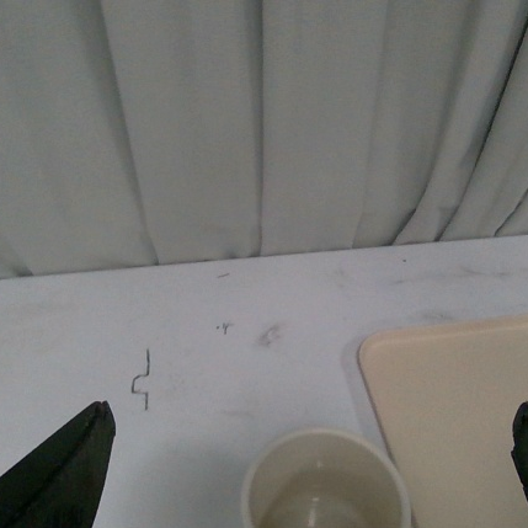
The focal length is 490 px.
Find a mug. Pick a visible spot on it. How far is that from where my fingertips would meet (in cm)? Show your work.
Where the fingertips would meet: at (301, 406), depth ≈ 10.2 cm
Mug: at (325, 507), depth ≈ 35.9 cm
Forward = object depth − fingertip depth = 35.9 − 10.2 = 25.7 cm
Right of the fingertips ≈ 4.1 cm
Down from the fingertips ≈ 12.9 cm
Straight-line distance = √(forward² + right² + down²) = √(25.7² + 4.1² + 12.9²) = 29.0 cm
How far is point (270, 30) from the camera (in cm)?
37.6
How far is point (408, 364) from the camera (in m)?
0.456
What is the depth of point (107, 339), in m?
0.495
